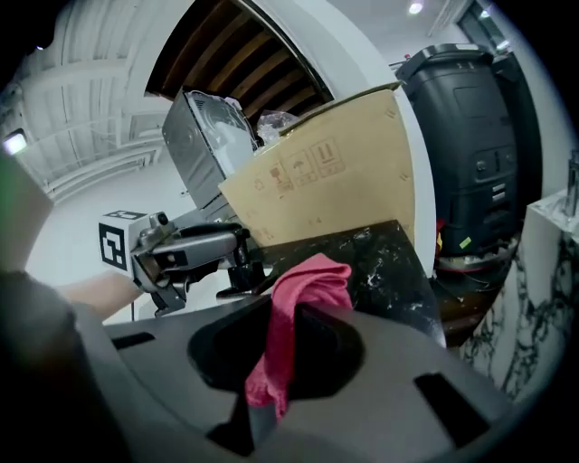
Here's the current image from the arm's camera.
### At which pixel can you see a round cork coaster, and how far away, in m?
Can't see any round cork coaster

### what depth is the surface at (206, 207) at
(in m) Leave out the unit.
0.975

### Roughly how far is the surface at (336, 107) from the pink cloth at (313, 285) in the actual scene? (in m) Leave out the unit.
0.280

